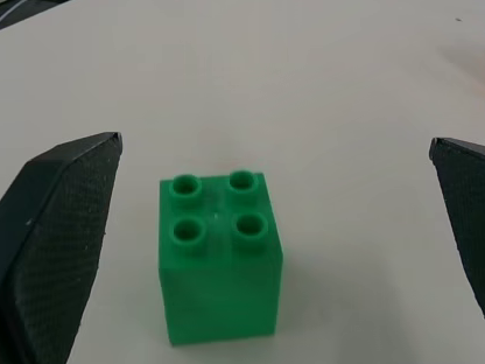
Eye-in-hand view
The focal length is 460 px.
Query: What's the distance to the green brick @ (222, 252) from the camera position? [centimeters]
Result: 11.6 cm
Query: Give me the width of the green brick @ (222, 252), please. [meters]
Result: 0.031 m
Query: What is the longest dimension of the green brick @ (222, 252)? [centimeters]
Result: 4.7 cm
